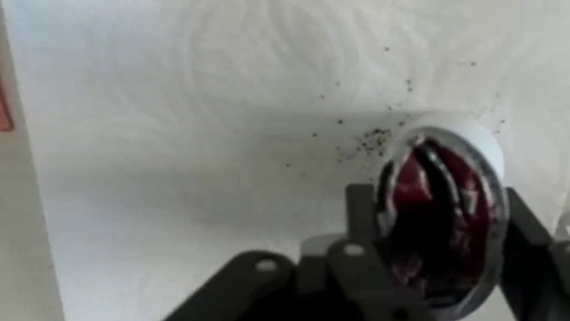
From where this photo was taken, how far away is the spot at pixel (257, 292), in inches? 4.4 inches
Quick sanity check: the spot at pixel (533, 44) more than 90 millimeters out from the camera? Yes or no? yes
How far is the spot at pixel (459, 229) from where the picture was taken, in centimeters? 14.5 centimeters
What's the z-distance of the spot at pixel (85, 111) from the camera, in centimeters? 20.9 centimeters
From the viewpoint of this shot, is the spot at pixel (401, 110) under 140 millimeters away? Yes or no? no
